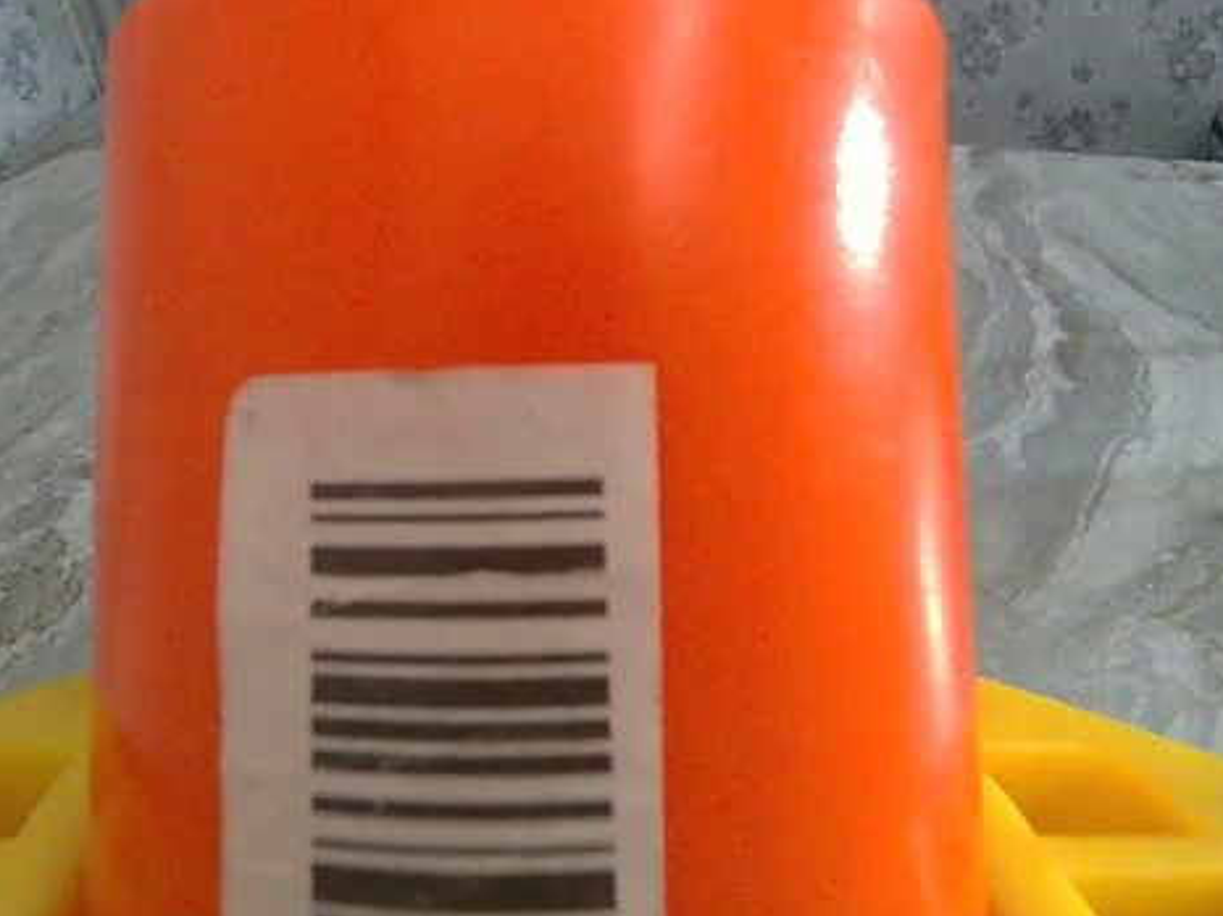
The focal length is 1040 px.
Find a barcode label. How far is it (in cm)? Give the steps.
Location: (443, 717)
Endpoints: (222, 654), (658, 654)
Size in pixels = 658 - 222 = 436 px
Real size ~ 1.9 cm
Distance from the camera = focal length * real size / size in pixels = 1040 * 1.9 / 436 = 4.5 cm
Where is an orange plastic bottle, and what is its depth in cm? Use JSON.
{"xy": [532, 61], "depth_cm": 4.3}
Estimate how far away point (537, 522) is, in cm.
4.2
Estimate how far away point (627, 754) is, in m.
0.043
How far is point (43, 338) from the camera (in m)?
0.496
